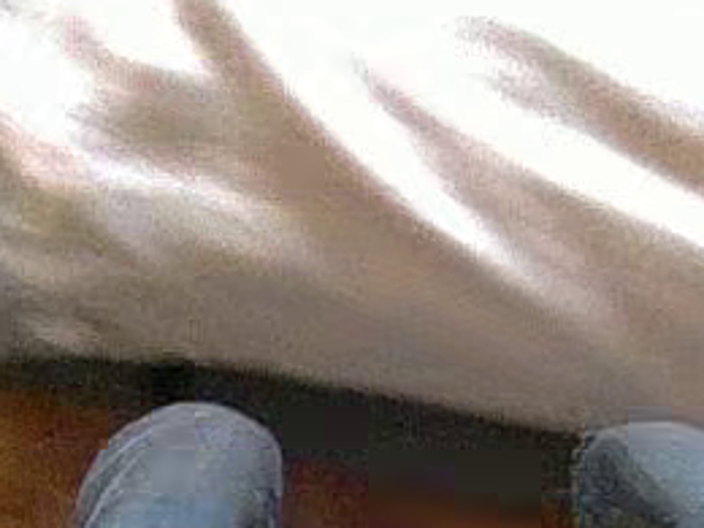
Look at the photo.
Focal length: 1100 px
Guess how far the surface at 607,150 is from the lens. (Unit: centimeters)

I'd estimate 29.7 cm.

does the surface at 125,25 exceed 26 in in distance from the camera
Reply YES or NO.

NO

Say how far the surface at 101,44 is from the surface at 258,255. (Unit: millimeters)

Roughly 75 mm.

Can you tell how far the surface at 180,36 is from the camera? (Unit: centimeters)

The depth is 29.3 cm.

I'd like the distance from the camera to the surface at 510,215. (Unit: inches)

Its depth is about 12.0 in.

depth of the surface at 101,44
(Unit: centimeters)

About 29.3 cm.

